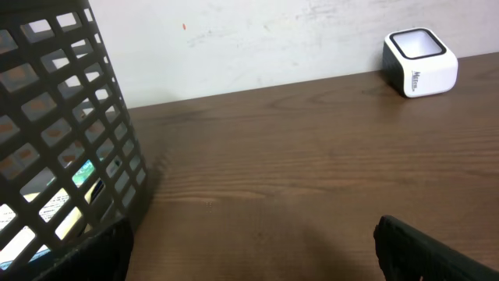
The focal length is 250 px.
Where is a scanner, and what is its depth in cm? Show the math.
Location: (419, 63)
Edges: (381, 68), (455, 56)
Apparent size = sqrt((455 - 381)**2 + (68 - 56)**2) = 75 px
Physical size ~ 13.2 cm
Depth = focal length * physical size / apparent size = 250 * 13.2 / 75 = 44.0 cm
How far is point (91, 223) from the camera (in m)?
0.232
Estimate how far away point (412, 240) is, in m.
0.074
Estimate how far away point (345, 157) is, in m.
0.358
